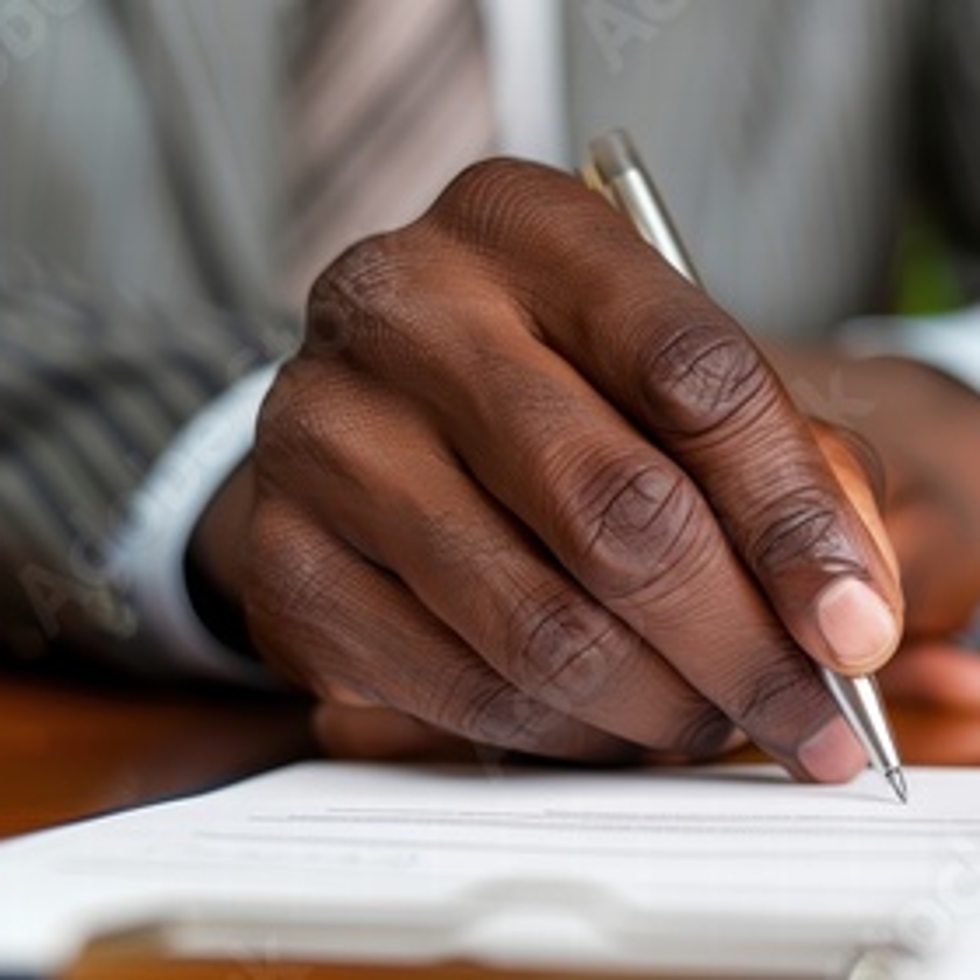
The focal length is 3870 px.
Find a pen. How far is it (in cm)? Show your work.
Pixel: (663, 236)
Edges: (607, 138), (901, 796)
Apparent size = √((901 - 607)² + (796 - 138)²) = 721 px
True size ≈ 12.5 cm
Distance from the camera = focal length · true size / apparent size = 3870 · 12.5 / 721 = 67.1 cm
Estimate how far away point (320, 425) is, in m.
0.664
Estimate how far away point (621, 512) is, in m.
0.621
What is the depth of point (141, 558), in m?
0.829
